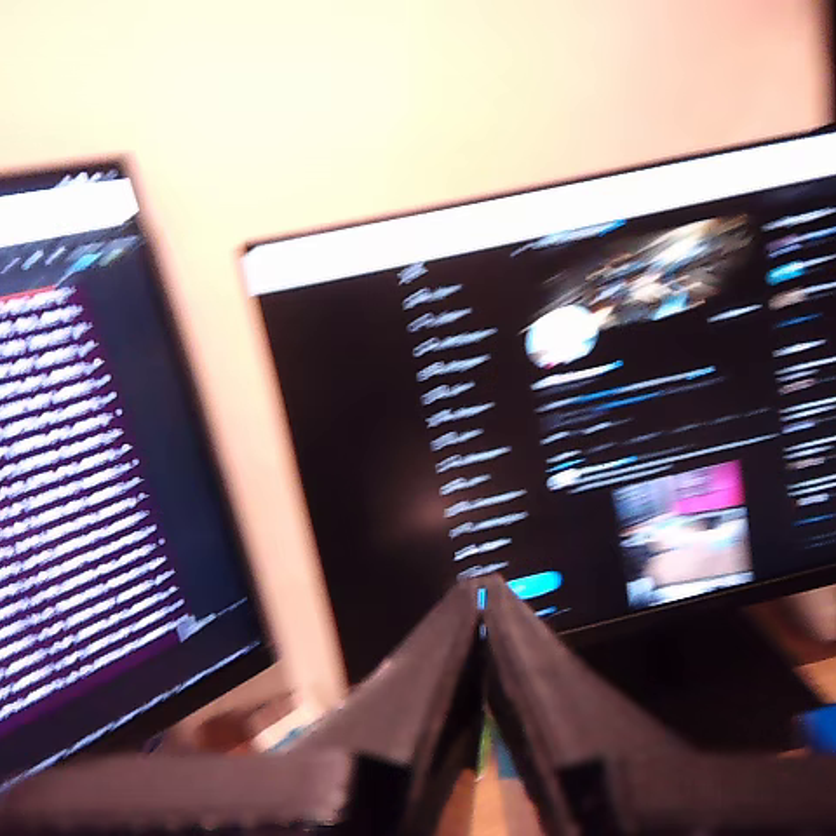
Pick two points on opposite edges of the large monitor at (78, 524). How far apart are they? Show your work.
Actual span ≈ 37.3 cm
Opposite edges: (78, 168), (78, 749)
Span in the image = 749 − 168 = 581 px
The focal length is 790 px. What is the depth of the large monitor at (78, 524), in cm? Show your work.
Depth = focal length × actual span / span in the image = 790 × 37.3 / 581 = 50.7 cm
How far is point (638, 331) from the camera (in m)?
0.54
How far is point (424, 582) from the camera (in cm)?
55.4
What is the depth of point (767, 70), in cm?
61.6
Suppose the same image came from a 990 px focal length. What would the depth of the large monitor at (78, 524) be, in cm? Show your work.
Depth = focal length × actual span / span in the image = 990 × 37.3 / 581 = 63.6 cm
